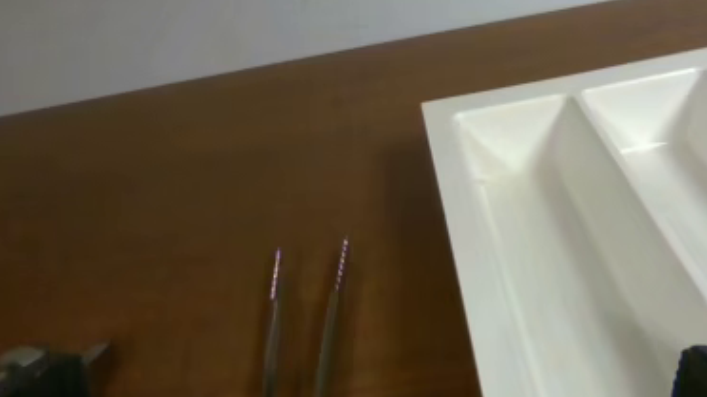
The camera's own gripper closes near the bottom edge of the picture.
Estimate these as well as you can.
Does reaching the thin shiny metal utensil near x=335, y=295 mean moving the hand left or right? Use a full sentence. To line up with the thin shiny metal utensil near x=335, y=295, the gripper must shift left.
how far till the fingertips are even with the thin shiny metal utensil near x=335, y=295
I need it in meters. Use a full sentence. Along the tool axis, the thin shiny metal utensil near x=335, y=295 sits beyond the tool tip by 0.201 metres.
